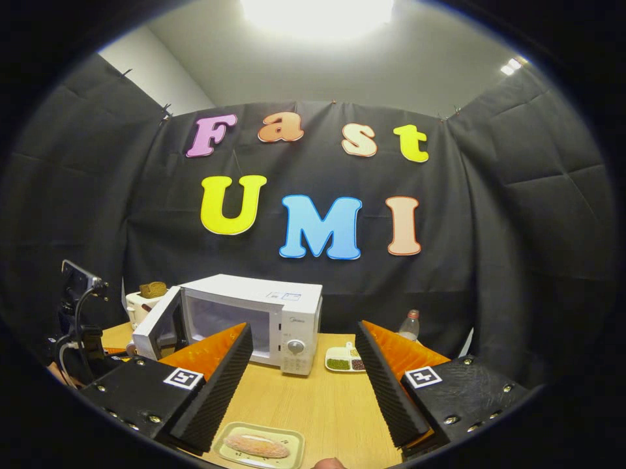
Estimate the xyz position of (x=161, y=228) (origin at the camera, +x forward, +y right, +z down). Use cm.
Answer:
(88.7, -79.3, -3.9)

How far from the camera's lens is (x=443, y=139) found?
2.918 feet

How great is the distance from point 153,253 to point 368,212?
111.0 cm

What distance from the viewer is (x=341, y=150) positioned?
36.98 inches

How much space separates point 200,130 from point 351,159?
36.27 inches

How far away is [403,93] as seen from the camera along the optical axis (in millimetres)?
1737

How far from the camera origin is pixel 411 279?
834mm

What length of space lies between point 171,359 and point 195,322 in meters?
0.622

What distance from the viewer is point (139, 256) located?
847 mm

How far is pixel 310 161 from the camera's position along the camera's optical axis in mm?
936

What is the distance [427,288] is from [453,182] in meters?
0.590

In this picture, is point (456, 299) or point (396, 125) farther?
point (396, 125)

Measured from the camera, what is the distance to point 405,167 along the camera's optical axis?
0.909 metres

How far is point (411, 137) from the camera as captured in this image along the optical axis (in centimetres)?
93.0

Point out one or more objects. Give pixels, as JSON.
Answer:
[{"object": "microwave", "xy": [250, 316]}]

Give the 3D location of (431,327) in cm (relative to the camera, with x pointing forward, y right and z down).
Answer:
(77.9, 56.4, 48.8)
